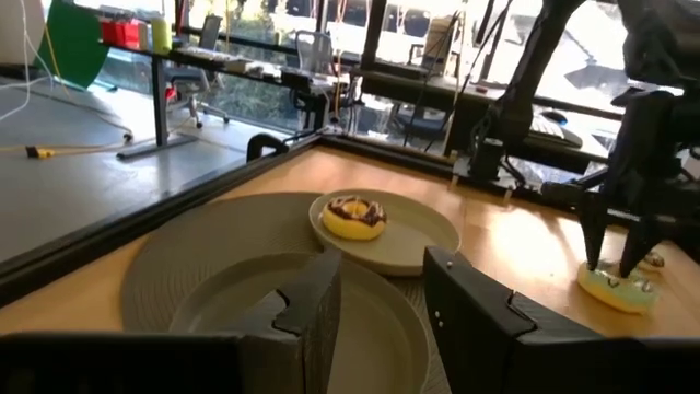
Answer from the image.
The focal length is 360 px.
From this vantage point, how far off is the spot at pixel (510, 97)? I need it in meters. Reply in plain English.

It's about 0.642 metres away.

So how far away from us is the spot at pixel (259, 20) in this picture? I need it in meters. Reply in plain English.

Roughly 2.964 metres from the viewpoint.

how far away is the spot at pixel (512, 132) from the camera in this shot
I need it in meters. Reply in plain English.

0.666 metres.

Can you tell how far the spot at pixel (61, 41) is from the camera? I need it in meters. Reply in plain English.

Its depth is about 3.020 metres.

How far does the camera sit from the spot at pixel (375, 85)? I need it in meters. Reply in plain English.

I'd estimate 1.100 metres.

